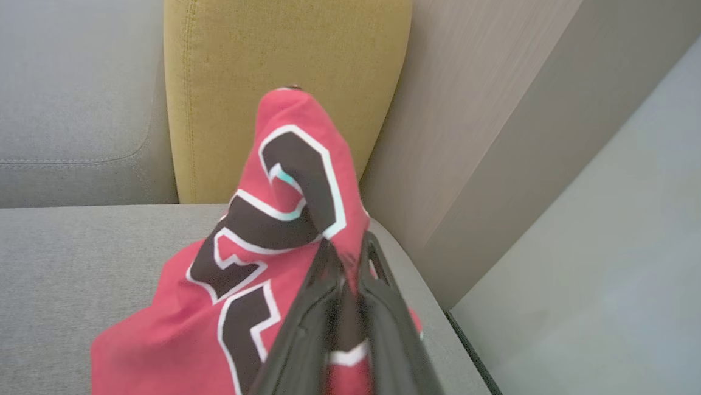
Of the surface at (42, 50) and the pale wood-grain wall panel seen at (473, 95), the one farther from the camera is the surface at (42, 50).
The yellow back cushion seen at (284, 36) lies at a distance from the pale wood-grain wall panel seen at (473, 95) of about 0.230 m.
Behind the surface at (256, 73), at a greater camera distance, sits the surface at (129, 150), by 0.091 m.
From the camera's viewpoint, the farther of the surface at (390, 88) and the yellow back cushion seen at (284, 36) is the surface at (390, 88).
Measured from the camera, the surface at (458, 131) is 0.389 m away.
